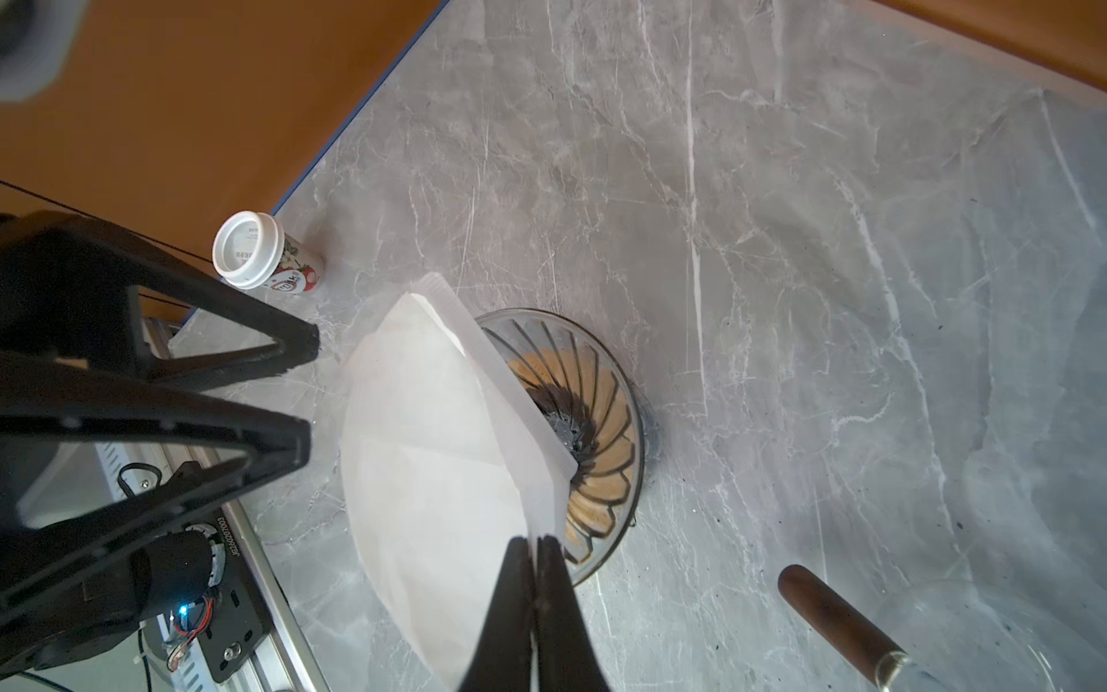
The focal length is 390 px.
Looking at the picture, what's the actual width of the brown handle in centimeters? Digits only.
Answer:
2.1
